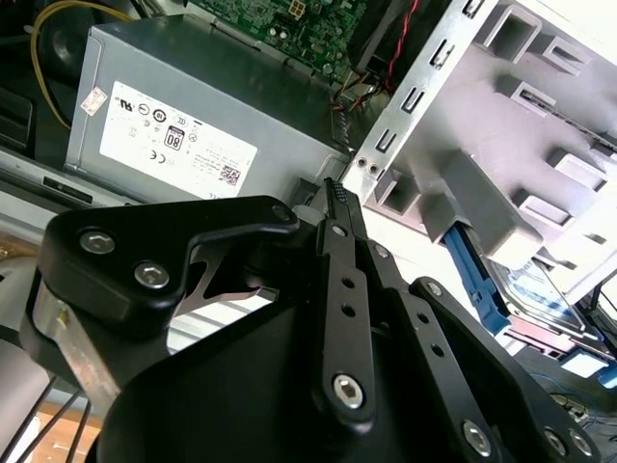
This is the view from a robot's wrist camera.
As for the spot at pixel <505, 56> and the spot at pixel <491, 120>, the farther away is the spot at pixel <491, 120>.
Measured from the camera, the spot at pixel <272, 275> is 11 cm away.
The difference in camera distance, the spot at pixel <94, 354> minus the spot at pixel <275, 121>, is -13 cm.
